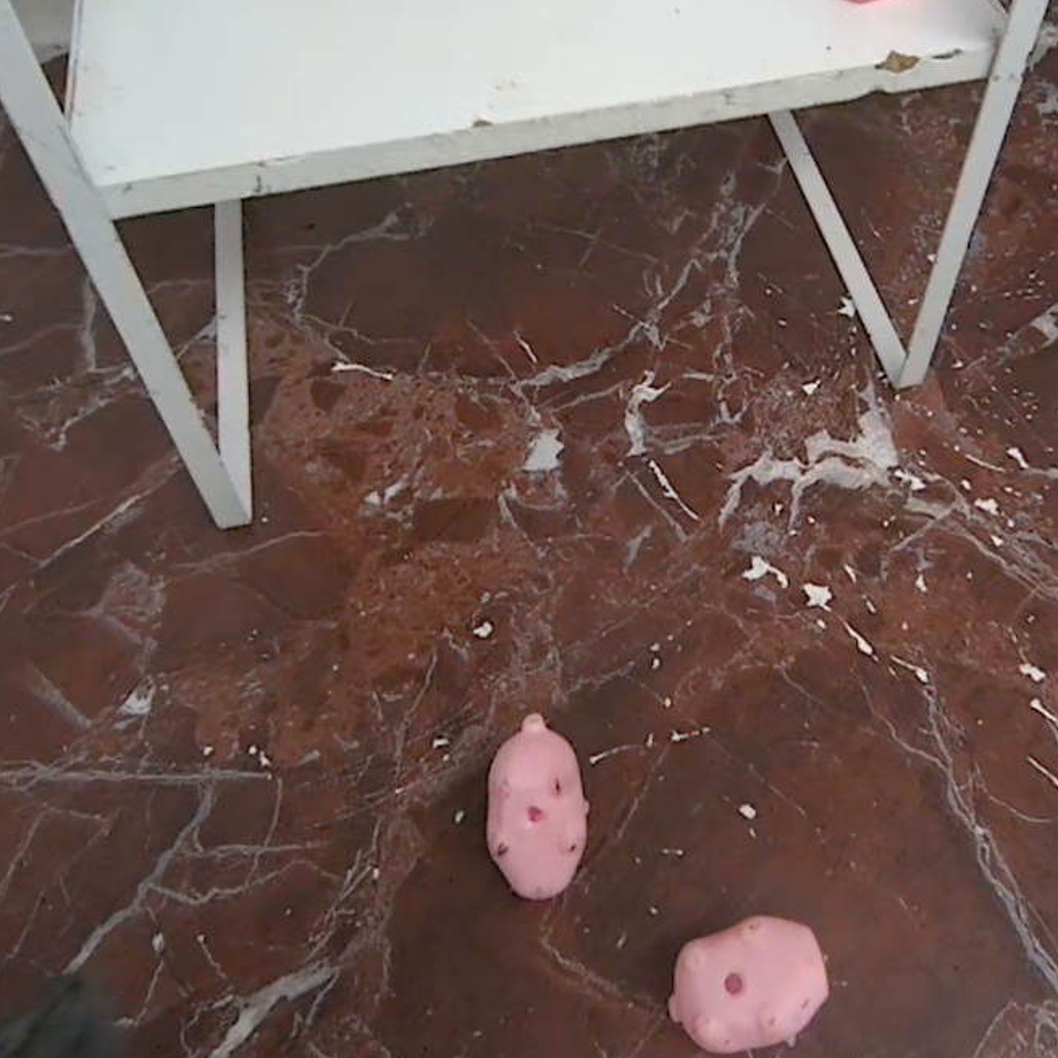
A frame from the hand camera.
To head to the pink pig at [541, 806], should the pink toy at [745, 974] move down or up in the image? up
Where the pink pig is the reference, is the pink toy right or left of it in the photo? right
